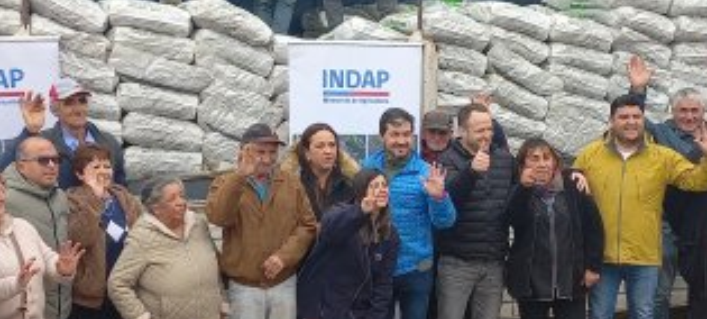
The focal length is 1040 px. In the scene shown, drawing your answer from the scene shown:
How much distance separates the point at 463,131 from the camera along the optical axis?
5.17 meters

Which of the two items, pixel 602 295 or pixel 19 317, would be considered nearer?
pixel 19 317

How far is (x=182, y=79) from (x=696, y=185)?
9.18ft

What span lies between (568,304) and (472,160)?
36.2 inches

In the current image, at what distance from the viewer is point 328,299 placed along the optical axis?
4826 mm

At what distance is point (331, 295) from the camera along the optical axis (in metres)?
4.82

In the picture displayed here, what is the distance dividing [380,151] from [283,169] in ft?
1.84

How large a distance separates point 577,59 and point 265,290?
2852 millimetres

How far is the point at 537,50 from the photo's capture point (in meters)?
6.49

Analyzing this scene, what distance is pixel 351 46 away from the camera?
547cm

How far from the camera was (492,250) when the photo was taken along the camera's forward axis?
5070mm

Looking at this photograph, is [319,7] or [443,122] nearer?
[443,122]

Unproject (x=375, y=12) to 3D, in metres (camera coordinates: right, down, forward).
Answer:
(0.16, -1.03, 7.36)

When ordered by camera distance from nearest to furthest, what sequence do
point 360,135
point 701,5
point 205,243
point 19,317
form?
point 19,317 < point 205,243 < point 360,135 < point 701,5

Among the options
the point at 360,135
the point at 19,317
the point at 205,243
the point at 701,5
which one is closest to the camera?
the point at 19,317

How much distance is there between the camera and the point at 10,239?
3958 mm

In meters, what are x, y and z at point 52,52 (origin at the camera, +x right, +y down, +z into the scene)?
(-1.47, -0.52, 5.24)

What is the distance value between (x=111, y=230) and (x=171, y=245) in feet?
1.16

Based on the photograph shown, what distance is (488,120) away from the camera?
200 inches

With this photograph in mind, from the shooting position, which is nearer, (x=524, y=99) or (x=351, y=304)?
(x=351, y=304)

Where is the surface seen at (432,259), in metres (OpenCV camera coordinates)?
(0.39, 0.49, 5.11)

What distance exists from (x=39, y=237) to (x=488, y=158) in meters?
1.97

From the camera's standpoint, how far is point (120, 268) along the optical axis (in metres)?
4.53
